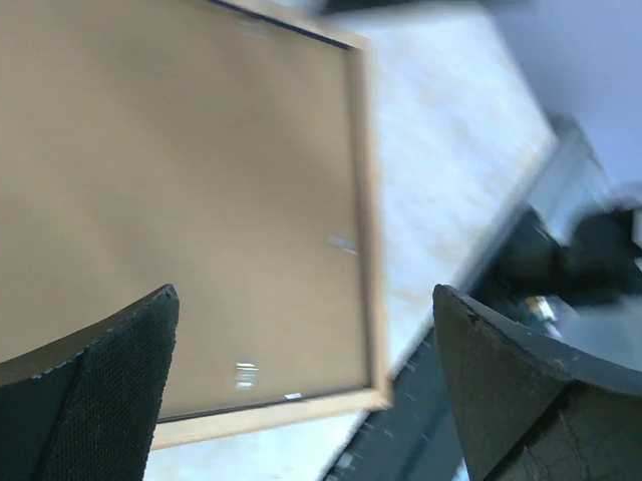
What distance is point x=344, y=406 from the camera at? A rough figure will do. Around 0.36 meters.
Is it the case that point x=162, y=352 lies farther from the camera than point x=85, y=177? No.
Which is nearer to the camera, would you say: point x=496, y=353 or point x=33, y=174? Point x=496, y=353.
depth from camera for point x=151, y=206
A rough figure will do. Around 0.30 meters.
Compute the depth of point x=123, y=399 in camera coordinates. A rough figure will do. Around 0.10 meters.
